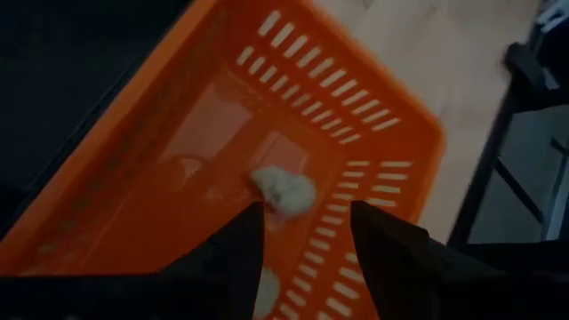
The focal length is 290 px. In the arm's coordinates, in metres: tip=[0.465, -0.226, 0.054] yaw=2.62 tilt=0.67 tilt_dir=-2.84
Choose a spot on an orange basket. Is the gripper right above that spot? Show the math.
Orange basket: pixel (391, 133)
Spot straight below the gripper: (271, 209)
Error right in the picture ≈ 0.052 m
Error up in the picture ≈ 0.037 m
Picture right, in the arm's axes = (cos(yaw), sin(yaw)) = (cos(2.62), sin(2.62)) = (-0.867, 0.498)
Picture up, in the arm's axes = (-sin(yaw), cos(yaw)) = (-0.498, -0.867)
Move = error right · picture right + error up · picture up = 0.052 · (-0.867, 0.498) + 0.037 · (-0.498, -0.867) = (-0.064, -0.006) m
New position = tip + move = (0.465, -0.226) + (-0.064, -0.006) = (0.401, -0.232) m
Distance to move = √((-0.064)² + (-0.006)²) = 0.064 m
Lined up (within 0.02 m)? 0.064 ≥ 0.02, so no
